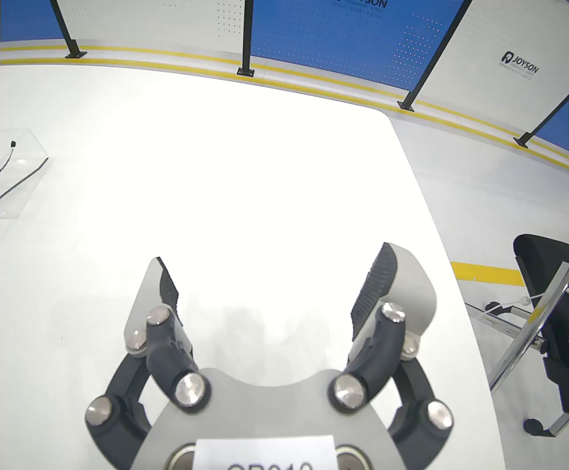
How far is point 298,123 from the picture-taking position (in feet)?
1.13

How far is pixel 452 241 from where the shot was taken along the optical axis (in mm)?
1125

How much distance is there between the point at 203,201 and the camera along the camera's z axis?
0.783 ft

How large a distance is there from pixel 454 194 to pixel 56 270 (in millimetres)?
1789

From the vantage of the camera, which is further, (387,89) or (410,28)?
(387,89)

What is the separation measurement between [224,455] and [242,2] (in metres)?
2.13

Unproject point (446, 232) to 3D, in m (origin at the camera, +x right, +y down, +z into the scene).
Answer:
(0.961, -0.003, 1.149)

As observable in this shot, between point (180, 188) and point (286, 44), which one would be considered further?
point (286, 44)

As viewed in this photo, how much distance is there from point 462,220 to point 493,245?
0.23 m

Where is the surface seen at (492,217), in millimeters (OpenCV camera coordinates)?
(1402, -101, 1274)

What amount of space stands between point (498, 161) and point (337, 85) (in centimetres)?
152.1

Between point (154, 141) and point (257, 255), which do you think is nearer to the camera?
point (257, 255)

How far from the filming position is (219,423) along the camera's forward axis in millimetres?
51

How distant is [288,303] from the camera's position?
0.625 ft

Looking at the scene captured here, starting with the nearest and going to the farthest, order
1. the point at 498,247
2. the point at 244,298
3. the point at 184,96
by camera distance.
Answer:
the point at 244,298 < the point at 184,96 < the point at 498,247

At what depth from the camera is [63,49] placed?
4.772 feet

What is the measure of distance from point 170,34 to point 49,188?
2.07 metres

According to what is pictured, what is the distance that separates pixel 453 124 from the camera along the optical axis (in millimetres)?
1784

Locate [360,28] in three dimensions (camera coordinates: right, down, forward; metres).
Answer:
(0.632, -1.522, 1.447)

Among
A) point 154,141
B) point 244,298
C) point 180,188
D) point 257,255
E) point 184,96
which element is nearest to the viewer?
point 244,298

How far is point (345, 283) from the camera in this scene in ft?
0.68

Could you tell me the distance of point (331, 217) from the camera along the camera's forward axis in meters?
0.25

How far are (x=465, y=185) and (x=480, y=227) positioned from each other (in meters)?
0.35
